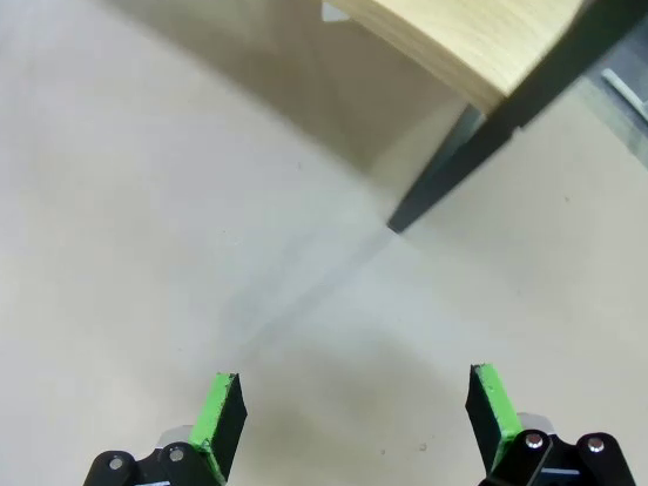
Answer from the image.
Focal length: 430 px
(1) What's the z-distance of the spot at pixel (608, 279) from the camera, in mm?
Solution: approx. 277 mm
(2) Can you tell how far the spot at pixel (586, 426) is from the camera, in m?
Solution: approx. 0.255 m
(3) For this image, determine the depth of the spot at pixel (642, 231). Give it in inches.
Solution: approx. 11.3 in
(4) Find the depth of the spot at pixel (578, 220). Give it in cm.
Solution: approx. 28.3 cm
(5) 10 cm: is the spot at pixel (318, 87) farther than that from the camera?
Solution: yes
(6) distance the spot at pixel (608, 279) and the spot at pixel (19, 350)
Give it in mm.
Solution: approx. 441 mm
